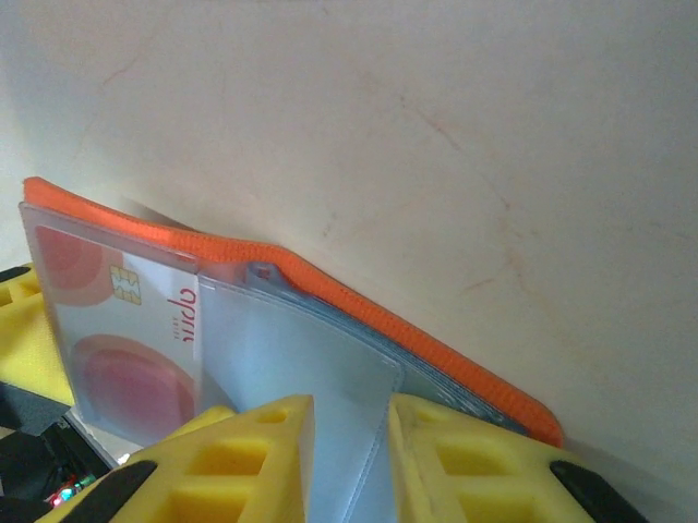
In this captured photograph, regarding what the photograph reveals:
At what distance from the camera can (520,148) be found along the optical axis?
0.06 metres

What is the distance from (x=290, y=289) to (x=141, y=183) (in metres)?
0.07

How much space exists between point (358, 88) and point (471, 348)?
0.05 metres

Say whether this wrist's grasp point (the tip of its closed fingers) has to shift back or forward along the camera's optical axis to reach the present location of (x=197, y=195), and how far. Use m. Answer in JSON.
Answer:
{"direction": "forward", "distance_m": 0.026}

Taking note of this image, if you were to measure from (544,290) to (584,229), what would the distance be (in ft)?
0.04

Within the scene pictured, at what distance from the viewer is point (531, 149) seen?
2.46 inches

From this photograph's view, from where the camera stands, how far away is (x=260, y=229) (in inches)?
4.26

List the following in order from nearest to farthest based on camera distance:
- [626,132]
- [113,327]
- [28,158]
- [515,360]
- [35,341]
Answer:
[626,132] < [515,360] < [113,327] < [35,341] < [28,158]

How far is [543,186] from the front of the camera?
6.3cm

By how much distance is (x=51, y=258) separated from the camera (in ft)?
0.38

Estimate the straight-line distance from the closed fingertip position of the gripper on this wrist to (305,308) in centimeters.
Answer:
2.5

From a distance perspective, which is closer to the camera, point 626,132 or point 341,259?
point 626,132

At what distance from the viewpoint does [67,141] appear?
16.4cm

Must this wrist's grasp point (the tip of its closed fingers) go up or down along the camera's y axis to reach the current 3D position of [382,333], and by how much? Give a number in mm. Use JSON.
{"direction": "up", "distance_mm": 18}

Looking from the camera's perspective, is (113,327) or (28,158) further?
(28,158)

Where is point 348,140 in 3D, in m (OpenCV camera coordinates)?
(0.000, -0.023, 0.082)

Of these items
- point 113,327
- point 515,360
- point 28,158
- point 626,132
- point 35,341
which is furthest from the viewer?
point 28,158

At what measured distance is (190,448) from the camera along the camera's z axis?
0.07 meters

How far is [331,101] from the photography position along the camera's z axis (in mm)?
82

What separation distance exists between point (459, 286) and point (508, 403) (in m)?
0.02

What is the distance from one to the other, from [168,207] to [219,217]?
0.03 metres

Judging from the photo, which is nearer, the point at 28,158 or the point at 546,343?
the point at 546,343

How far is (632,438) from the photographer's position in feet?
0.22

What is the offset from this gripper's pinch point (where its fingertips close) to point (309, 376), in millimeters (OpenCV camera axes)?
(-10, -6, 8)

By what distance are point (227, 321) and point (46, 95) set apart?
0.13 meters

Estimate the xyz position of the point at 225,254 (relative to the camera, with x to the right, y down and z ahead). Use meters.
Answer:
(-0.029, -0.002, 0.103)

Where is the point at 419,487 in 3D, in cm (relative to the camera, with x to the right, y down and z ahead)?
(1.0, 3.3, 6.1)
